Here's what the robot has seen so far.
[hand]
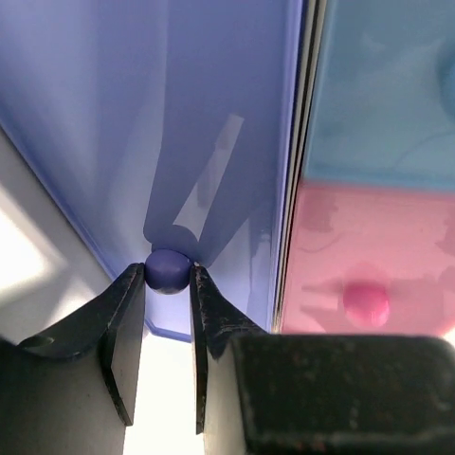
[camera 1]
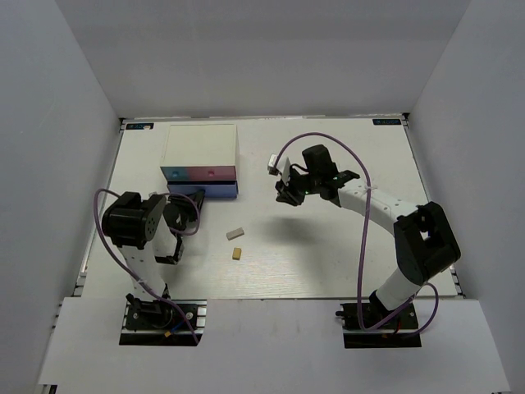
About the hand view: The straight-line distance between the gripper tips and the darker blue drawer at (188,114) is 75 mm.
